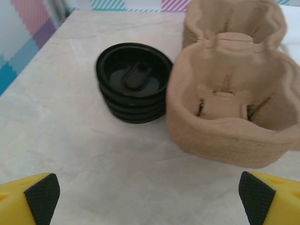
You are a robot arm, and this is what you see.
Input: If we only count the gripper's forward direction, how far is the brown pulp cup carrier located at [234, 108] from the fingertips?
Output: Roughly 9.4 centimeters.
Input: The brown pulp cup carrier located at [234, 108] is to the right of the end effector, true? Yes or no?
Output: yes
